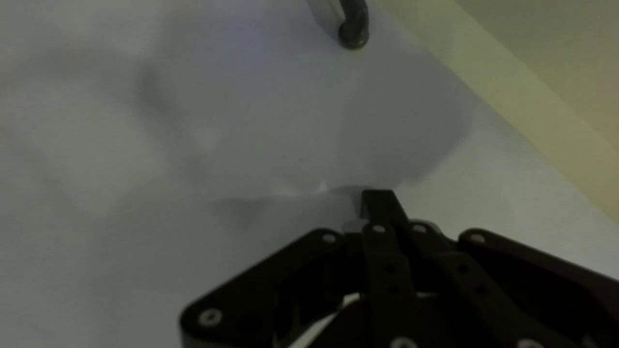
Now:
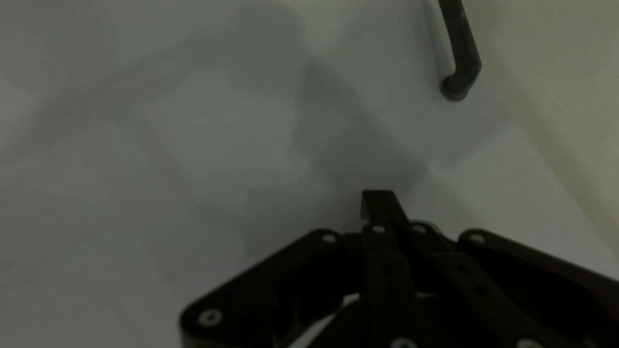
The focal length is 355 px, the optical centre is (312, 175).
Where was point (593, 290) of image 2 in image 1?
on the gripper
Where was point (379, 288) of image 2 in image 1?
on the gripper
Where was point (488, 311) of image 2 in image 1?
on the gripper
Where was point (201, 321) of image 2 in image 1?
on the gripper
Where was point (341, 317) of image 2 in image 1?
on the gripper
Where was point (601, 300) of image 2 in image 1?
on the gripper
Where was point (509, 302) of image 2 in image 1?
on the gripper
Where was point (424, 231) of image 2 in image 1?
on the gripper
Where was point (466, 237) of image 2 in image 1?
on the gripper
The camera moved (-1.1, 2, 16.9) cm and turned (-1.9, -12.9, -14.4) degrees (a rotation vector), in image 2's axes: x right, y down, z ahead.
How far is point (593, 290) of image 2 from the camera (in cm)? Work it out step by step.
Match in image 1: it moves with the camera, so can't triangulate
Depth ≈ 9.5 cm
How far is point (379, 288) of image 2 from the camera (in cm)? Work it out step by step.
Match in image 1: it moves with the camera, so can't triangulate
Depth ≈ 8.9 cm
